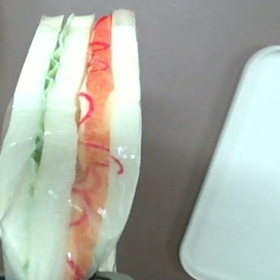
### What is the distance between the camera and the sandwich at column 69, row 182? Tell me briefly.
0.13m from the camera.

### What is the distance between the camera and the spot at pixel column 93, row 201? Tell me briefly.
0.13m from the camera.

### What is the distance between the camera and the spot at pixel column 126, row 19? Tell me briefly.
0.18m from the camera.

